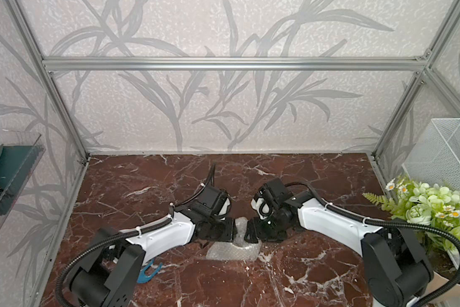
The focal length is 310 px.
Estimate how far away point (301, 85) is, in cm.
105.4
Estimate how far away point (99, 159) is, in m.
1.22
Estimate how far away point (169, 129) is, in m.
1.19
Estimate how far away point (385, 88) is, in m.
1.06
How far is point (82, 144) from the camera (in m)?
1.21
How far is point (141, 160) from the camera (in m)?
1.22
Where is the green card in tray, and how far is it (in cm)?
(20, 162), 70.0 cm
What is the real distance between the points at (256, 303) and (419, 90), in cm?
86.0
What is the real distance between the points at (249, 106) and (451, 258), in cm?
73.4
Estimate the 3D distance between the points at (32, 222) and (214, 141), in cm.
68.5
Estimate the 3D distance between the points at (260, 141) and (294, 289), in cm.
58.8
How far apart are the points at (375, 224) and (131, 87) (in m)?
0.85
